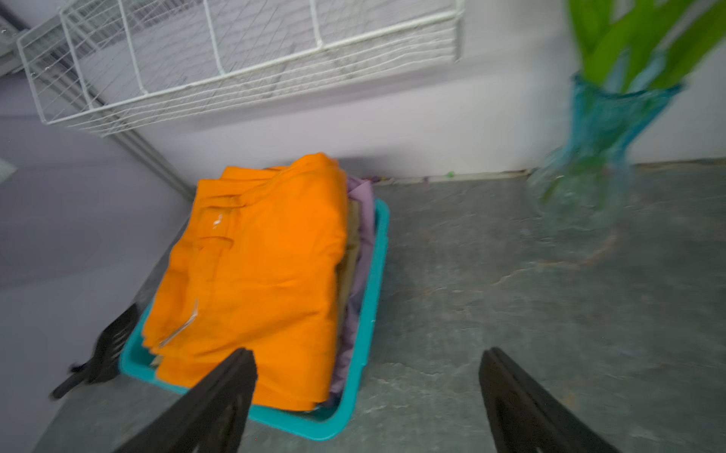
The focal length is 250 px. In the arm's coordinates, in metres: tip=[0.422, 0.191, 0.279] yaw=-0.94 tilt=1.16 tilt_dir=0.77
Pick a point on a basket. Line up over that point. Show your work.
Basket: pixel (318, 425)
Going straight down, the gripper lands at: (430, 418)
Offset right in the picture ≈ -0.092 m
Offset up in the picture ≈ -0.011 m
Picture right, in the arm's axes = (cos(yaw), sin(yaw)) = (cos(-0.94), sin(-0.94)) = (0.590, -0.808)
Picture up, in the arm's axes = (-sin(yaw), cos(yaw)) = (0.808, 0.590)
Move = offset right · picture right + offset up · picture up = -0.092 · (0.590, -0.808) + (-0.011) · (0.808, 0.590) = (-0.063, 0.068) m
New position = tip + move = (0.422, 0.191) + (-0.063, 0.068) = (0.359, 0.259) m
Distance to move = √((-0.063)² + 0.068²) = 0.093 m
Lined up to begin with (within 0.02 m)? 0.093 ≥ 0.02, so no
